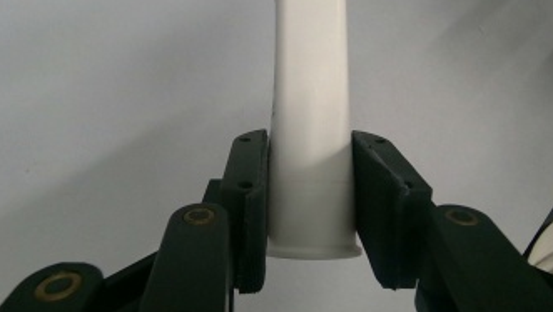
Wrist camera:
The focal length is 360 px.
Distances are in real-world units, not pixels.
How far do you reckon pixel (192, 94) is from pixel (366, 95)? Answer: roughly 9.1 cm
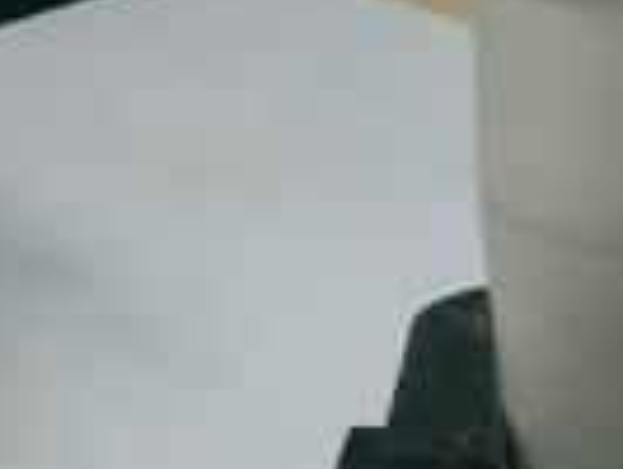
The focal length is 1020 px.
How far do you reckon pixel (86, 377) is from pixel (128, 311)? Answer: roughly 3.4 cm
